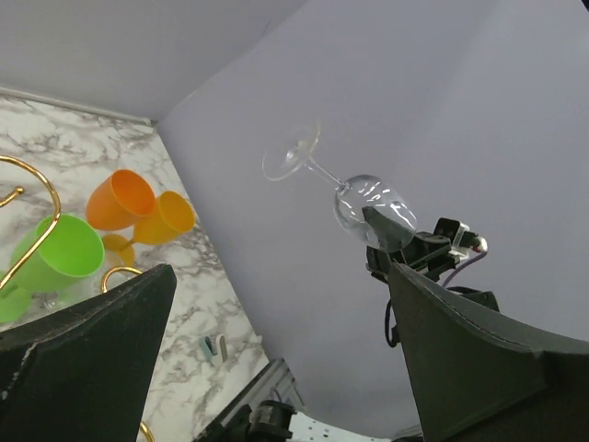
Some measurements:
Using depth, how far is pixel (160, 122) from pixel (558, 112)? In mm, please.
962 mm
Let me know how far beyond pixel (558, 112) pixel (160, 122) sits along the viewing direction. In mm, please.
351 mm
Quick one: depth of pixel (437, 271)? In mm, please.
456 mm
